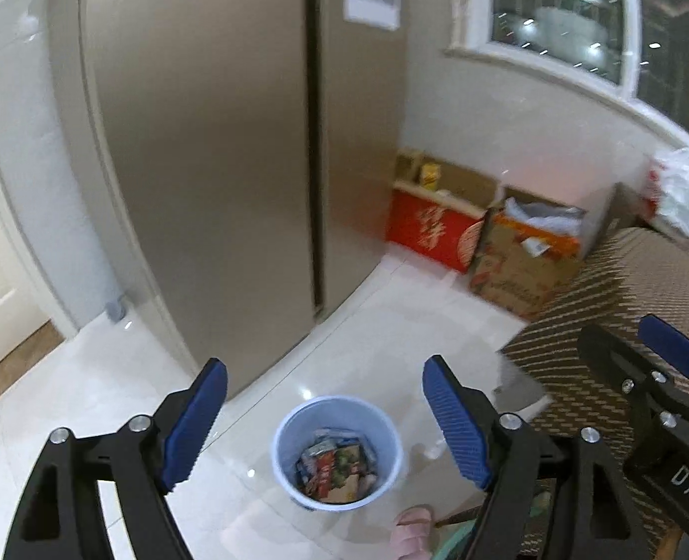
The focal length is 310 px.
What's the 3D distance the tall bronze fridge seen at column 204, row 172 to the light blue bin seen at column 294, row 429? 52 centimetres.
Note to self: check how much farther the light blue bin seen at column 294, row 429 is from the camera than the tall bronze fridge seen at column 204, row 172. 13 centimetres.
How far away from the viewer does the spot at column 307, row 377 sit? 89 centimetres.
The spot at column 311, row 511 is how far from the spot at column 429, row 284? 95 centimetres.
